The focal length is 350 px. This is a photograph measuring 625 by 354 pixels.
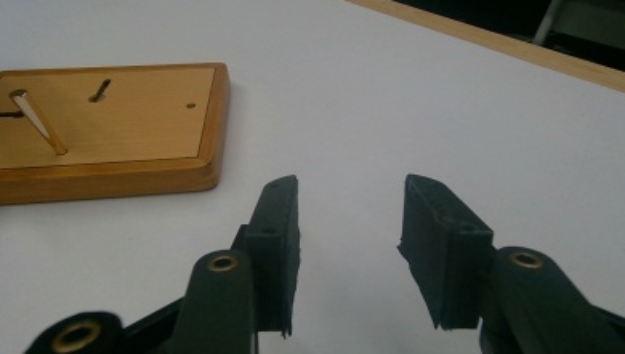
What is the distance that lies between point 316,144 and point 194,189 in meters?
0.086

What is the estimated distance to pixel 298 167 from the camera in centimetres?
22.7

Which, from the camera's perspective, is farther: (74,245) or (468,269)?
(74,245)

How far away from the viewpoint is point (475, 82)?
305 mm

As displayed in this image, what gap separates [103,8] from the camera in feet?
1.298

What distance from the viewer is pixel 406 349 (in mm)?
149

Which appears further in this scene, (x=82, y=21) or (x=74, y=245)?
(x=82, y=21)

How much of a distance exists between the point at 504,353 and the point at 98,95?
0.274 meters

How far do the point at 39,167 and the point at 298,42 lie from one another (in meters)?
0.244

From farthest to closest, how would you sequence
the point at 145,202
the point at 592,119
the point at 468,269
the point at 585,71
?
the point at 585,71 → the point at 592,119 → the point at 145,202 → the point at 468,269

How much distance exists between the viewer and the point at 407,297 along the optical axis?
166 mm

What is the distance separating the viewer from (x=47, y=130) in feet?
0.639

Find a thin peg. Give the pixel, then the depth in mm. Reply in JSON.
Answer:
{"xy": [37, 122], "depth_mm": 190}

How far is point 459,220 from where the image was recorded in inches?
2.94

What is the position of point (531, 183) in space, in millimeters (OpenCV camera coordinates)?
(142, 4, 221)

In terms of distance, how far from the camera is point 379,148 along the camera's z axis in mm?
241

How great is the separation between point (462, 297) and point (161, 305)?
13.9 centimetres

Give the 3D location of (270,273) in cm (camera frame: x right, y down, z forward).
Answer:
(-0.9, 2.0, 7.3)
